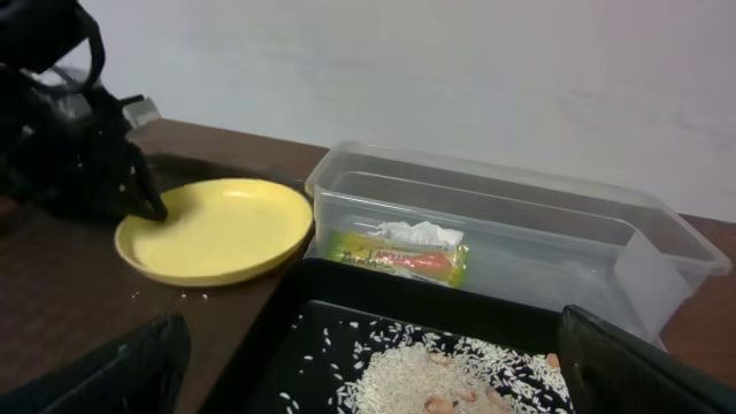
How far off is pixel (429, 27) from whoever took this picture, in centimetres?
51.8 centimetres
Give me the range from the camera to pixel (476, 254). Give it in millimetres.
321 millimetres
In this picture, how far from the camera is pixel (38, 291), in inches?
12.0 inches
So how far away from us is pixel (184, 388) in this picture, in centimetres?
24.7 centimetres
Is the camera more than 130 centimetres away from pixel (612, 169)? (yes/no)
no
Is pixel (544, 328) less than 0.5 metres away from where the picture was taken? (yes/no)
yes
